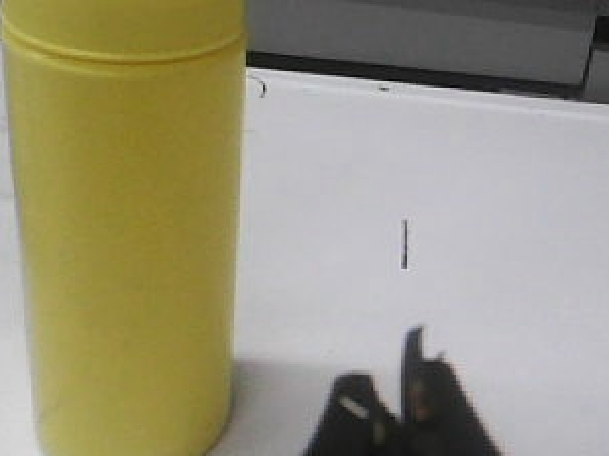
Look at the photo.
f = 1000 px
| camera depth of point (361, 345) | 15.1 inches. |
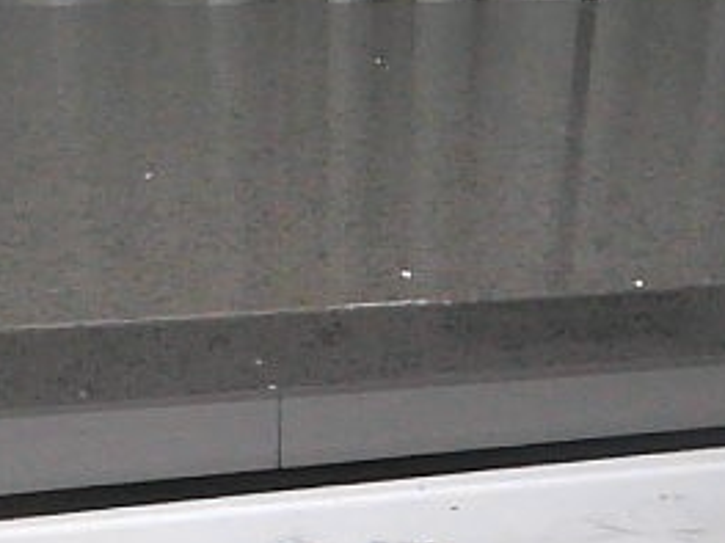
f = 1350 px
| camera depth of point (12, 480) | 24.1 inches. |
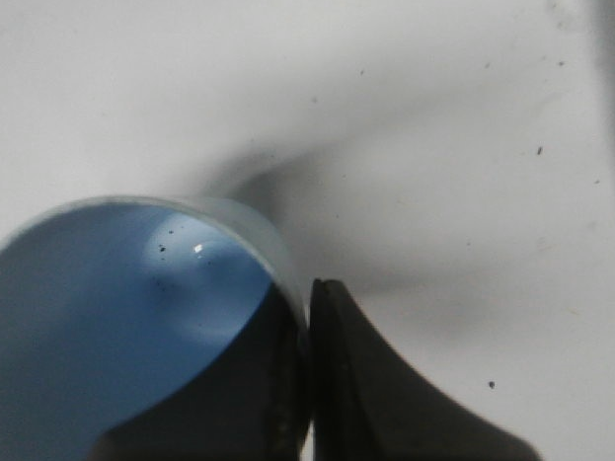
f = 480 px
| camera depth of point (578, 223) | 7.3 inches. |
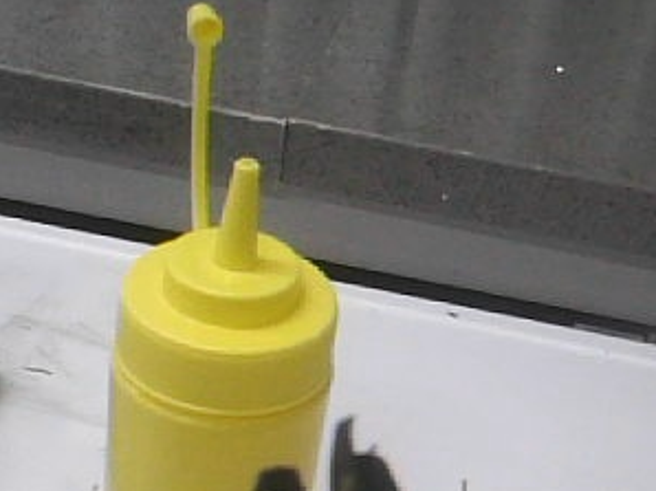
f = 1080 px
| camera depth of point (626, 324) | 24.4 inches. |
